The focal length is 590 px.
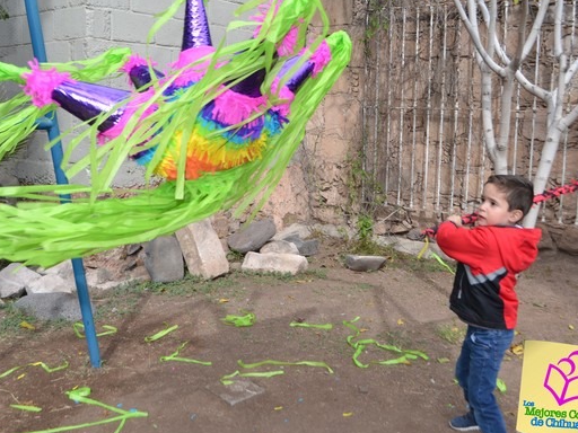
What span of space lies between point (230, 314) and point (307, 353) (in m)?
0.76

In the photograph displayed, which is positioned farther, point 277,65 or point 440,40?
point 440,40

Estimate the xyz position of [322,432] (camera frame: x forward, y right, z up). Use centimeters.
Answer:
(224, 12, -81)

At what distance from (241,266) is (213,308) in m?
0.97

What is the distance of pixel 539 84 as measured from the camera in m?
4.55

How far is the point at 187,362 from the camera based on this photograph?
113 inches

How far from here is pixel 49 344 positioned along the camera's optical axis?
308 cm

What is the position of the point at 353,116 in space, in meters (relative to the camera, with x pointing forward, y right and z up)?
(5.56, 0.61, 0.94)

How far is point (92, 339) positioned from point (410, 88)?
3.59 m

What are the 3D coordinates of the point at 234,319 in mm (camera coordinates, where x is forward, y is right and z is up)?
(3456, -321, -605)

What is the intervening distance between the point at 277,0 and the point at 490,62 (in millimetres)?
1966

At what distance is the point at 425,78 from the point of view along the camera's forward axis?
509 centimetres

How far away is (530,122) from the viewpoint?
4.65 meters

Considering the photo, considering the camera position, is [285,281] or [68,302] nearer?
[68,302]

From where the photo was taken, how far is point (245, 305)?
379cm

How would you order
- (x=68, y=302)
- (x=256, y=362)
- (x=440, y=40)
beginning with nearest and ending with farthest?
(x=256, y=362), (x=68, y=302), (x=440, y=40)

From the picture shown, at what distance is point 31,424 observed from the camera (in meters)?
2.28

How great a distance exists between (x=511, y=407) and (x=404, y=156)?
312cm

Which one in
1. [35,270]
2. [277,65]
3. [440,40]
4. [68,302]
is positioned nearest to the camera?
[277,65]

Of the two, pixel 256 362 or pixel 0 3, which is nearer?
pixel 256 362

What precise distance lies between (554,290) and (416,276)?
3.12ft

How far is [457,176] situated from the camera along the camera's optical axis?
16.5 ft

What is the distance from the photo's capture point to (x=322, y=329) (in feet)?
11.0
